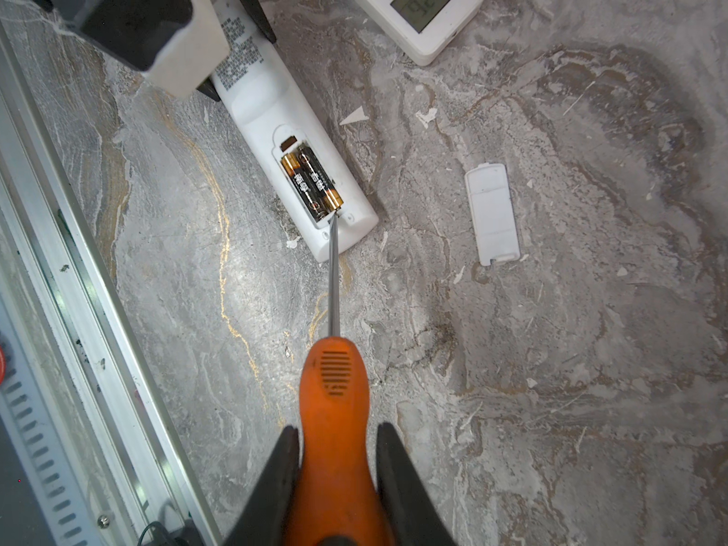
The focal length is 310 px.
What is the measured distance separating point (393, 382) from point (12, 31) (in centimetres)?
40.2

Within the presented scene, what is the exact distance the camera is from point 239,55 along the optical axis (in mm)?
194

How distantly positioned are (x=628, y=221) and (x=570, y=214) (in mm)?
34

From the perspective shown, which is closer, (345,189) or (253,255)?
(345,189)

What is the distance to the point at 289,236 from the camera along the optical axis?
0.709 ft

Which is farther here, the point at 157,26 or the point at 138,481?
the point at 138,481

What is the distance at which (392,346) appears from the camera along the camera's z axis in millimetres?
216

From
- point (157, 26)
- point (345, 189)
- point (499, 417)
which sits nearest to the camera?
point (157, 26)

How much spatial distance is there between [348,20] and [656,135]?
0.689 feet

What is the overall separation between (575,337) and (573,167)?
4.05 inches

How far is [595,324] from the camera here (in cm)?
21.2

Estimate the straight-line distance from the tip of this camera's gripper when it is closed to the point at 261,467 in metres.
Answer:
0.167

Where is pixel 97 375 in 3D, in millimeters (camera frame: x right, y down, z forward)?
(-214, 77, 223)

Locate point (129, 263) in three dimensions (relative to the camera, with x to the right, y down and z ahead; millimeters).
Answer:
(-183, -7, 220)

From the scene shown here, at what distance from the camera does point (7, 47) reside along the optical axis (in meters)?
0.219

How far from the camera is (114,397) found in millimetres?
224

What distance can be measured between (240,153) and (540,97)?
0.206 meters

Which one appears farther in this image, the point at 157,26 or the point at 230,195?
the point at 230,195

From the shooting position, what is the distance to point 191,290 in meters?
0.219

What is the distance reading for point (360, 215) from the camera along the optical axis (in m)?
0.196

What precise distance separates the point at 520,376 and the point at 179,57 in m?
0.245

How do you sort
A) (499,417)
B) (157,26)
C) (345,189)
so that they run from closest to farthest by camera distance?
1. (157,26)
2. (345,189)
3. (499,417)

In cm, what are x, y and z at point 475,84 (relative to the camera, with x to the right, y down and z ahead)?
(7.3, -11.8, 21.0)

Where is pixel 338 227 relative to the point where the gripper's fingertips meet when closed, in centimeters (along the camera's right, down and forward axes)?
(-0.6, -7.6, 9.8)

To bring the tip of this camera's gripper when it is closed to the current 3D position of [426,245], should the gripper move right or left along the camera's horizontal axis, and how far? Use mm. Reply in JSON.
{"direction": "right", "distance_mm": 52}

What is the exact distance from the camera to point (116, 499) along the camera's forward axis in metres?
0.222

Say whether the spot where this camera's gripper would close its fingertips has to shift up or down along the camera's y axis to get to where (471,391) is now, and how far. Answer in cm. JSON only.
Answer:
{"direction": "down", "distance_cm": 2.6}
